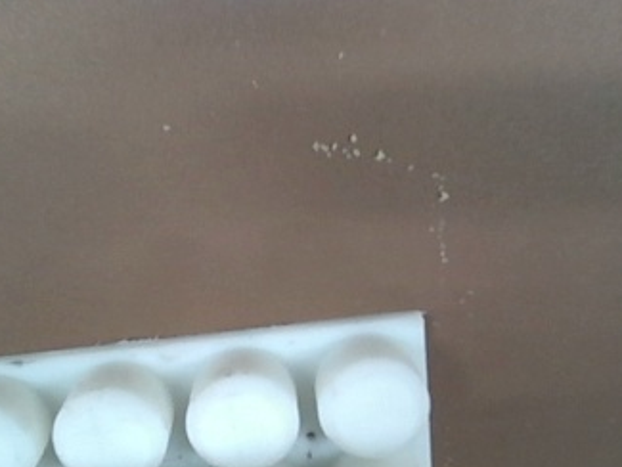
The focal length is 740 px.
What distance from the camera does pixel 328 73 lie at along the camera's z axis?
175 mm

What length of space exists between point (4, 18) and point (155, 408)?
0.09 m

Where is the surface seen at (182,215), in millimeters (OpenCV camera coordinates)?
(-31, -4, 181)

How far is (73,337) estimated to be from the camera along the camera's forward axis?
0.19m

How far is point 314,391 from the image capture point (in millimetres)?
192

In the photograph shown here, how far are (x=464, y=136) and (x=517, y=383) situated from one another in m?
0.07

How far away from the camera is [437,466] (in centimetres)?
20.4

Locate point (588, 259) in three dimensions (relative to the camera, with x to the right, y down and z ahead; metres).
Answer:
(0.072, 0.007, 0.190)

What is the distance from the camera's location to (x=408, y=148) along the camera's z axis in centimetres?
18.0

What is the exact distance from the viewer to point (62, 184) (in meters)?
0.18

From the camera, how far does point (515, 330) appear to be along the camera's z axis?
0.19 metres

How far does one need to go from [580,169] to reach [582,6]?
0.04 m

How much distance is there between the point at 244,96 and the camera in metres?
0.17

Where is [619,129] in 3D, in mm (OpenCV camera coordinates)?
(75, -25, 182)

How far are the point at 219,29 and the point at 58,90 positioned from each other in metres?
0.04

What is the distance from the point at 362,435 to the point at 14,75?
11.6cm

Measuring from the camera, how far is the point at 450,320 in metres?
0.19
